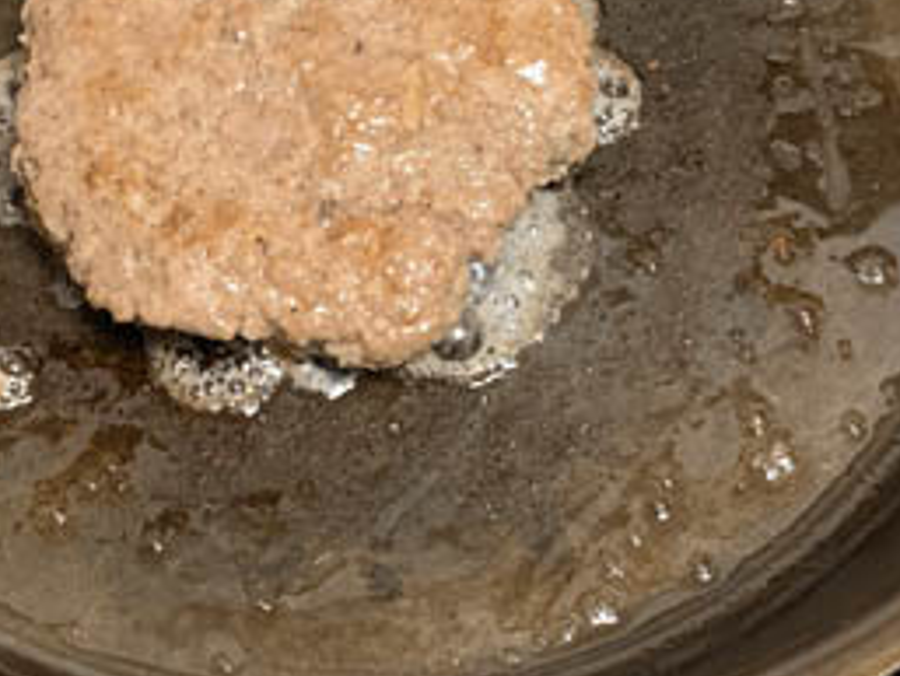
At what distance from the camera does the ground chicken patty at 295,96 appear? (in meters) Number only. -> 0.552
